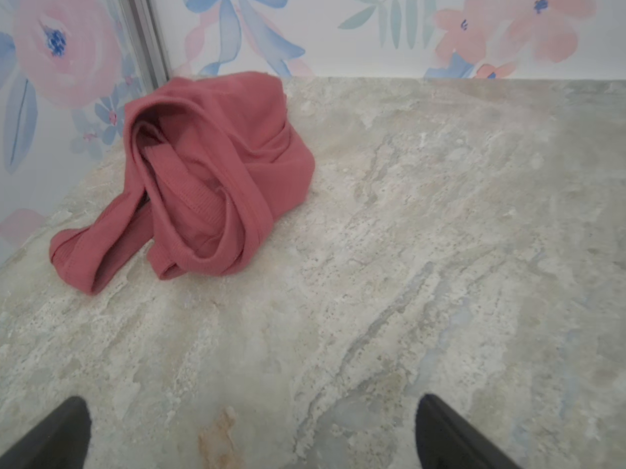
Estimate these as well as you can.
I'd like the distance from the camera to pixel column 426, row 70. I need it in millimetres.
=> ~430 mm
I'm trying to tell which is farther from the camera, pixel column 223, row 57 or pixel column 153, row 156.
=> pixel column 223, row 57
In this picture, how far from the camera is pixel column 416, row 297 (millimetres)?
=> ~209 mm
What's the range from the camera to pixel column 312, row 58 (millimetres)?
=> ~430 mm
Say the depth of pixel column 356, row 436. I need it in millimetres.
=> ~159 mm
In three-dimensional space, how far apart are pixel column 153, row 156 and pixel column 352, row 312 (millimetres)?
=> ~145 mm
